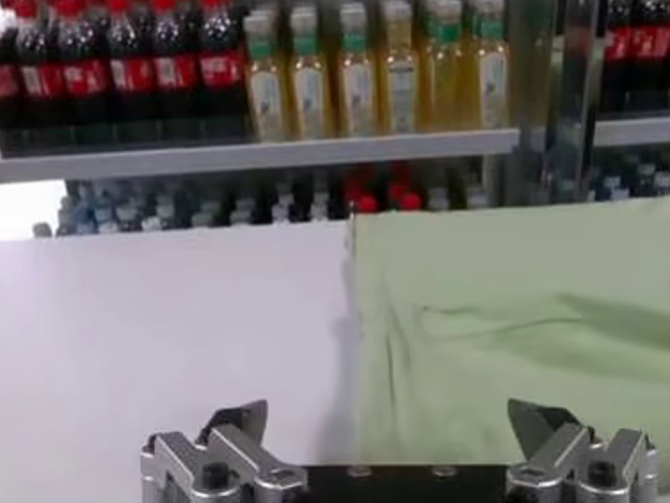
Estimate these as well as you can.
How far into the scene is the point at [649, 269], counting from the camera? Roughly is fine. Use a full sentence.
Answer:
The z-distance from the camera to the point at [649, 269] is 36 cm.
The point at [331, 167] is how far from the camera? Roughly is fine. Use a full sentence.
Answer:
The estimated depth of the point at [331, 167] from the camera is 120 cm.
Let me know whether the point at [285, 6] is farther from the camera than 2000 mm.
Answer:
no
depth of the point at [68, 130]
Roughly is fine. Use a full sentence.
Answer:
The distance between the lens and the point at [68, 130] is 98 cm.
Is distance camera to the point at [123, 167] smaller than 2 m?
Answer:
yes
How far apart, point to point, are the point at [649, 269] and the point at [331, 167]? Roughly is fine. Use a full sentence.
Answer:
The point at [649, 269] and the point at [331, 167] are 88 cm apart.
